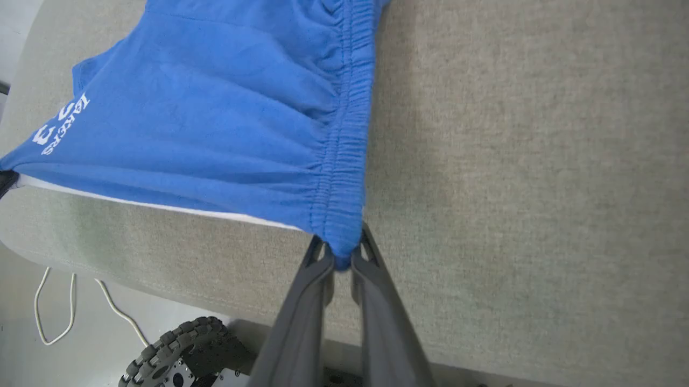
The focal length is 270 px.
Who is nearer to the camera, the point at x=523, y=21 or the point at x=634, y=294?
=> Going with the point at x=634, y=294.
Estimate the distance from the camera to the point at x=604, y=301. Report lengths in m.
=> It's roughly 0.118 m from the lens.
what depth is the point at x=89, y=234 at
Report lengths in m.
=> Close to 0.252 m.
